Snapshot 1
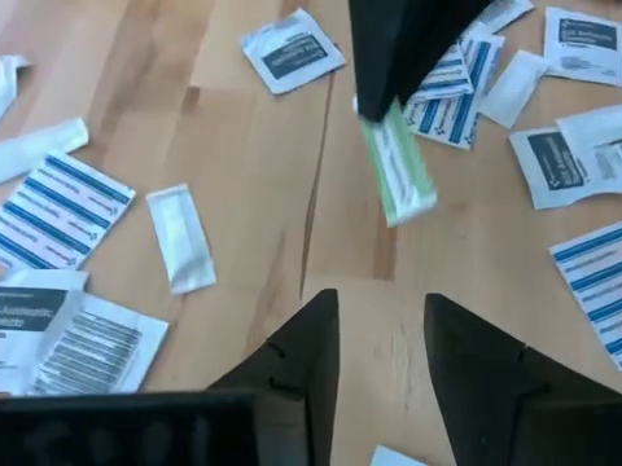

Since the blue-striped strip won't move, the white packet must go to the left in the image to meet it.
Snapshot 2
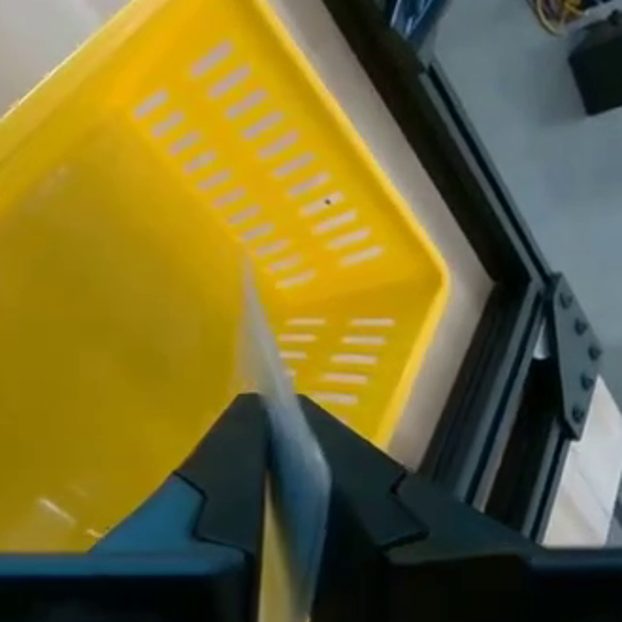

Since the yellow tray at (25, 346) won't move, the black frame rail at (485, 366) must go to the left in the image to meet it.
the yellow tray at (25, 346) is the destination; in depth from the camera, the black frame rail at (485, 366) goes closer
